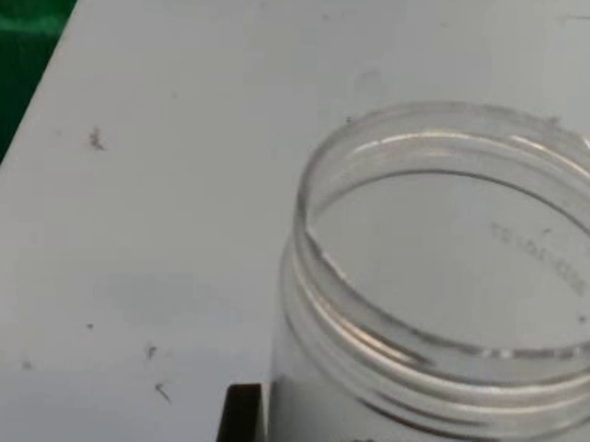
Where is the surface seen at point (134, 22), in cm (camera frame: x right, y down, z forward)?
(-8.8, -10.9, 52.3)

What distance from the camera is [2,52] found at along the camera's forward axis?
68.8 cm

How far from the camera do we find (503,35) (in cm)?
51.9

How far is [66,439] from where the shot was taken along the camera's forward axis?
334mm

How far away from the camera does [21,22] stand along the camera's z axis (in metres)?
0.68

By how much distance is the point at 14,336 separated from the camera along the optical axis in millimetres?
367

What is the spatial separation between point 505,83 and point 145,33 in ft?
0.64

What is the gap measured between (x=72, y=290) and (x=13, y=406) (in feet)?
0.19

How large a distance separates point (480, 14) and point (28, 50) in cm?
33.2

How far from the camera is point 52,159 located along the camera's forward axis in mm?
441

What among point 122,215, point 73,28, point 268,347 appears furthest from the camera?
point 73,28

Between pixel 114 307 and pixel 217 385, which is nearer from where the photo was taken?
pixel 217 385

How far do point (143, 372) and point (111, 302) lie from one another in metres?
0.04

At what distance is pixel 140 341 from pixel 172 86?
0.539ft

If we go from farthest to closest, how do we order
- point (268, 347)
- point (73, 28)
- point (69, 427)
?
1. point (73, 28)
2. point (268, 347)
3. point (69, 427)

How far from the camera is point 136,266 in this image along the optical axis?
0.39m

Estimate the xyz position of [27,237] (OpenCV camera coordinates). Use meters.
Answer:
(-0.115, 0.007, 0.405)

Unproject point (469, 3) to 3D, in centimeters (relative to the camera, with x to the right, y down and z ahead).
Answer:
(9.9, -12.4, 54.1)

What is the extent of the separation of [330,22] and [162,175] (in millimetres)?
151

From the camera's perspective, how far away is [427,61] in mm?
501

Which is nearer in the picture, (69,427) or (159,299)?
(69,427)

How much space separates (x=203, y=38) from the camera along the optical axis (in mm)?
514

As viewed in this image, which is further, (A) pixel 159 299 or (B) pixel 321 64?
(B) pixel 321 64
